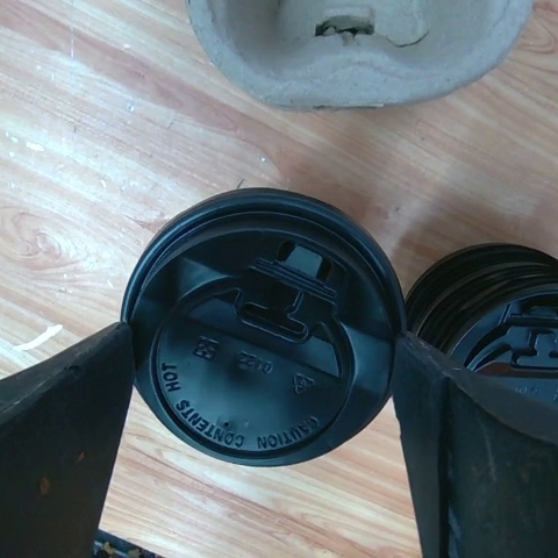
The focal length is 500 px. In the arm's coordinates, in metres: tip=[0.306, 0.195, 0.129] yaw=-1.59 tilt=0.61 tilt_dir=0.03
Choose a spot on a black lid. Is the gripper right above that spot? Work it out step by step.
Black lid: pixel (263, 308)
Going straight down, the gripper lands at: (261, 336)
Gap right in the image ≈ 0.001 m
Gap up in the image ≈ 0.010 m
Image right, in the arm's axes = (cos(yaw), sin(yaw)) = (cos(-1.59), sin(-1.59)) = (-0.019, -1.000)
Image up, in the arm's axes = (-sin(yaw), cos(yaw)) = (1.000, -0.019)
Move = gap right × image right + gap up × image up = 0.001 × (-0.019, -1.000) + 0.010 × (1.000, -0.019) = (0.010, -0.001) m
Goal = tip + move = (0.306, 0.195) + (0.010, -0.001) = (0.316, 0.194) m
Distance to move = √(0.010² + (-0.001)²) = 0.010 m
Lined up (within 0.02 m)? 0.010 < 0.02, so yes
